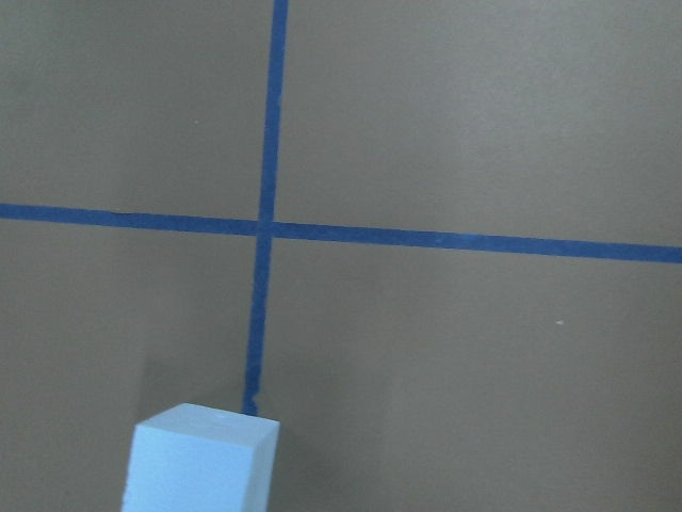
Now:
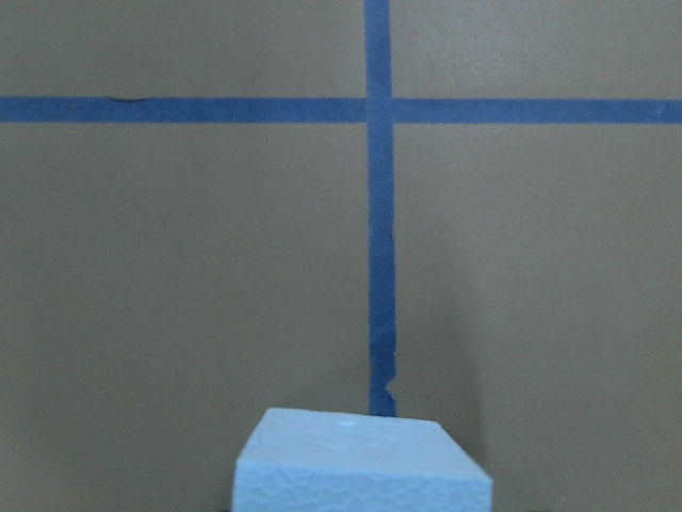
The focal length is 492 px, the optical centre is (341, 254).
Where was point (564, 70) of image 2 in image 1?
[382, 210]
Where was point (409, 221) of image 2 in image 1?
[276, 298]
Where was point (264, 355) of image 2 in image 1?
[183, 372]
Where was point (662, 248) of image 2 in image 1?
[431, 326]
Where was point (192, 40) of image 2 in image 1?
[159, 180]
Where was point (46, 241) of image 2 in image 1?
[67, 295]
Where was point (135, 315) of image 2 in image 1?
[113, 342]
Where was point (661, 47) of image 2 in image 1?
[446, 198]
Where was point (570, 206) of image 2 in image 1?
[376, 296]
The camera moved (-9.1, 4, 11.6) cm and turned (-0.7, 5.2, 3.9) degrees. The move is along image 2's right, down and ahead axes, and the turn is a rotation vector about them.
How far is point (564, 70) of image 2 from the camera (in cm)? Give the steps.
In image 1: (382, 210)
Lens distortion: small
Corrected for the turn = (382, 210) rotated by (0.7, -5.2, -3.9) degrees = (334, 203)
Shift in x = 334 - 564 = -230 px
Pixels from centre = 334 - 341 = -7 px
Depth = (focal length × move right - pixels from centre × move ahead) / shift = (492 × (-9.1) - (-7) × 11.6) / (-230) = (-4477.2 - (-81.2)) / (-230) = -4396 / (-230) = 19.1 cm
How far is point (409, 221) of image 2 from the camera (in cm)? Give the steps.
In image 1: (276, 298)
Lens distortion: small
Corrected for the turn = (276, 298) rotated by (0.7, -5.2, -3.9) degrees = (233, 299)
Shift in x = 233 - 409 = -176 px
Pixels from centre = 233 - 341 = -108 px
Depth = (focal length × move right - pixels from centre × move ahead) / shift = (492 × (-9.1) - (-108) × 11.6) / (-176) = (-4477.2 - (-1252.8)) / (-176) = -3224.4 / (-176) = 18.3 cm
